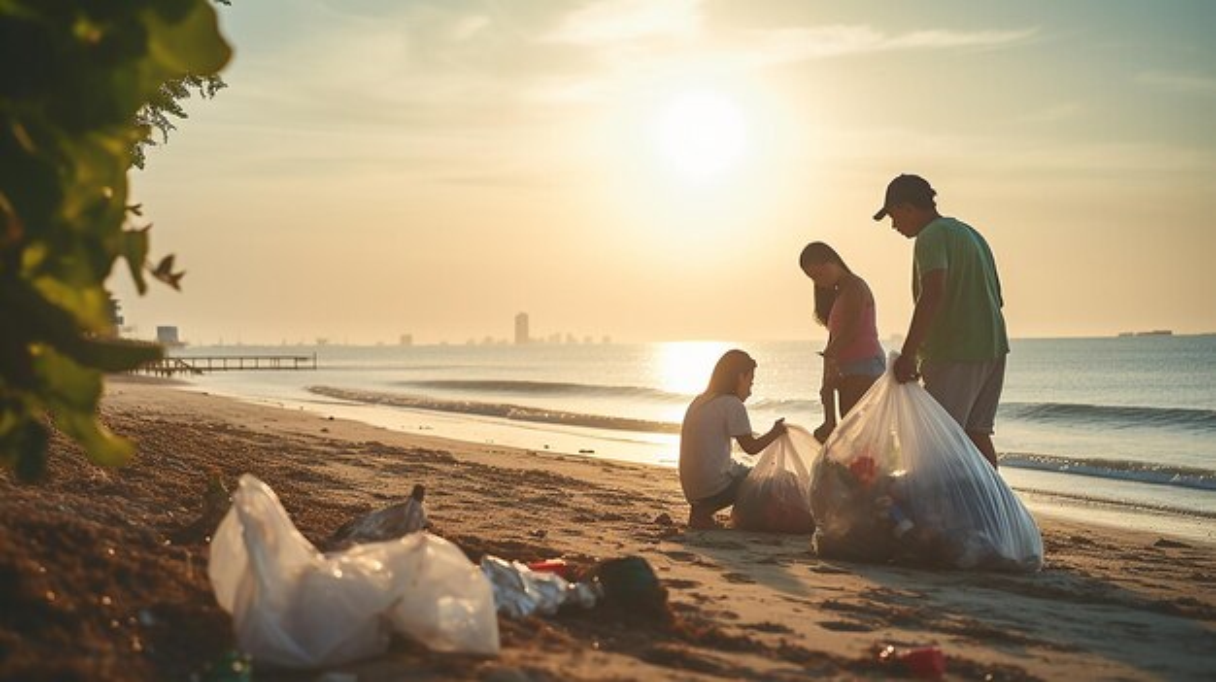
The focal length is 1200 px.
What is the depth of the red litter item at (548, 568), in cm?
488.5
